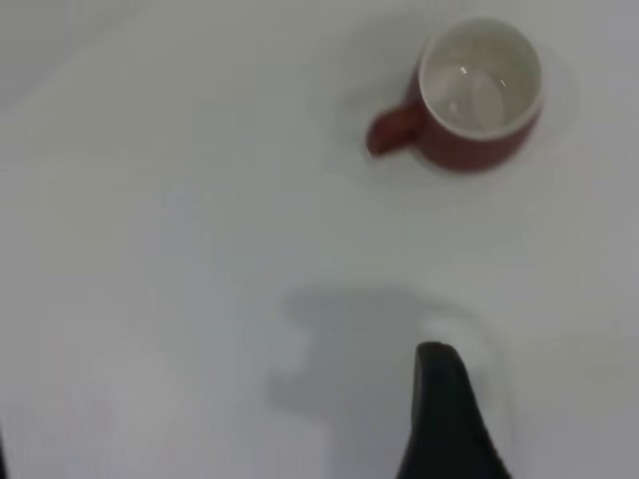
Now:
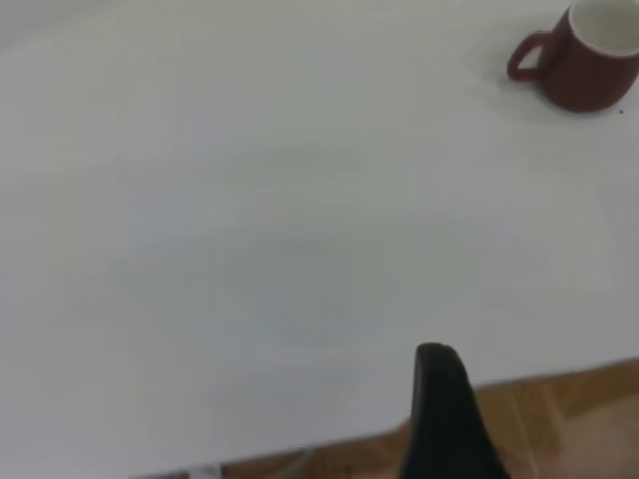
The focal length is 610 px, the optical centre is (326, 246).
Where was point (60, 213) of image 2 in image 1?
[146, 358]
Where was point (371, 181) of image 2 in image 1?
[515, 296]
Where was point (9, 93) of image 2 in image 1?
[56, 201]
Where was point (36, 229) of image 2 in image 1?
[123, 380]
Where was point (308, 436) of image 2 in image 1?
out of view
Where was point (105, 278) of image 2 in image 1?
[209, 439]
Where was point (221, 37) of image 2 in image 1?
[300, 98]
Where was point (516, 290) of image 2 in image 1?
out of view
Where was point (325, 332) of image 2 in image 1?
out of view
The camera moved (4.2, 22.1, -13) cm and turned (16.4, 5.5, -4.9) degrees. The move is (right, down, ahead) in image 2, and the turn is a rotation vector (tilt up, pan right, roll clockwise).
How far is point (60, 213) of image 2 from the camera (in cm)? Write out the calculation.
In image 1: (146, 358)
Lens distortion: small
With the camera's turn undone = (146, 358) rotated by (-16.4, -5.5, 4.9) degrees = (40, 541)
Disparity in y = 541 - 213 = 328 px
Pixels from centre = 541 - 246 = 295 px
Depth = (focal length · move down - pixels from centre · move ahead) / disparity = (610 · 22.1 - 295 · (-13)) / 328 = (13481 - (-3835)) / 328 = 17316 / 328 = 52.8 cm
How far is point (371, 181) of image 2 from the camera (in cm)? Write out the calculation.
In image 1: (515, 296)
Lens distortion: small
With the camera's turn undone = (515, 296) rotated by (-16.4, -5.5, 4.9) degrees = (450, 492)
Disparity in y = 492 - 181 = 311 px
Pixels from centre = 492 - 246 = 246 px
Depth = (focal length · move down - pixels from centre · move ahead) / disparity = (610 · 22.1 - 246 · (-13)) / 311 = (13481 - (-3198)) / 311 = 16679 / 311 = 53.6 cm
